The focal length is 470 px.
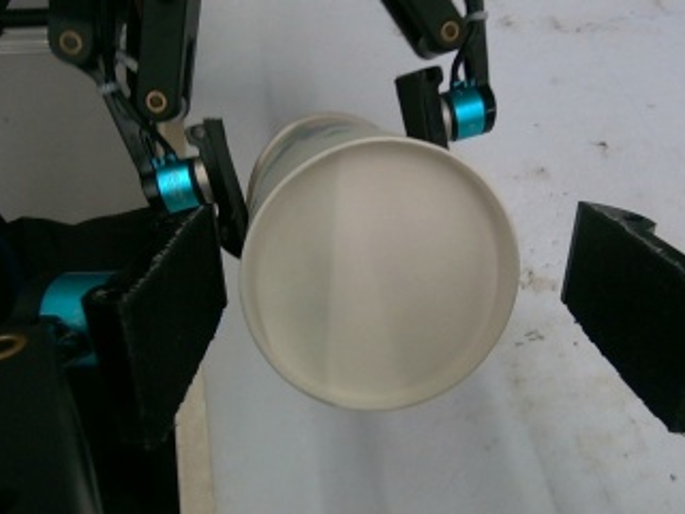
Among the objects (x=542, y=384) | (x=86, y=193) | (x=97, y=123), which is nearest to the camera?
(x=542, y=384)

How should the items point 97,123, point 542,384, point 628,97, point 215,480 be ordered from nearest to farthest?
point 215,480 → point 542,384 → point 628,97 → point 97,123

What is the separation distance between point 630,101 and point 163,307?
0.348 meters

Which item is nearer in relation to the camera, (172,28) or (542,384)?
(172,28)

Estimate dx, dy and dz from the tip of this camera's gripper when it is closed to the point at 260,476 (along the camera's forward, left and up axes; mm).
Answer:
(88, 48, -88)

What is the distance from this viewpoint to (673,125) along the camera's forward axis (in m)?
0.304

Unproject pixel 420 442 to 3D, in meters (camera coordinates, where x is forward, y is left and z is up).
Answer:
(0.207, -0.035, -0.083)

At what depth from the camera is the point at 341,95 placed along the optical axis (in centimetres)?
30.7

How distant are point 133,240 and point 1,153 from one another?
93.8 cm

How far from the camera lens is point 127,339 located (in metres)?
0.069

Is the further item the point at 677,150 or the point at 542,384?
the point at 677,150

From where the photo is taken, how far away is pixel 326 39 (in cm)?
33.3

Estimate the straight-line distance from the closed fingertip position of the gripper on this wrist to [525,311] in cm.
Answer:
15.2

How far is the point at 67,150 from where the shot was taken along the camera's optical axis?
1.070m

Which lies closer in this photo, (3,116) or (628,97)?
(628,97)

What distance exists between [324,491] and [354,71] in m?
0.257

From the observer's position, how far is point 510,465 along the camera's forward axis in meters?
0.203

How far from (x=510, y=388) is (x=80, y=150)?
1.129 metres

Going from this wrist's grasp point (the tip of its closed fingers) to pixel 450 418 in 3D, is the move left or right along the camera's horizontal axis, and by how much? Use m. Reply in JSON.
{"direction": "right", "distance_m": 0.037}

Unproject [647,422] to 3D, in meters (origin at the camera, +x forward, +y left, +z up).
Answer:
(0.213, -0.143, -0.078)

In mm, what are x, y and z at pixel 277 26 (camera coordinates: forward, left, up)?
(339, 47, 168)

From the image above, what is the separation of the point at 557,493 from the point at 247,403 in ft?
0.468

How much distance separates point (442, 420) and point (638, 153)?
0.218m

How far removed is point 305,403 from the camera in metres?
0.215

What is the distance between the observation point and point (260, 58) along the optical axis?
322 millimetres

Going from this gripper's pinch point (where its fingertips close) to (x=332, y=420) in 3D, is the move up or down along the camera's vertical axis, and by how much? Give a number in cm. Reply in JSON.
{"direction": "down", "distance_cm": 6.8}

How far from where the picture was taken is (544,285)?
9.65 inches
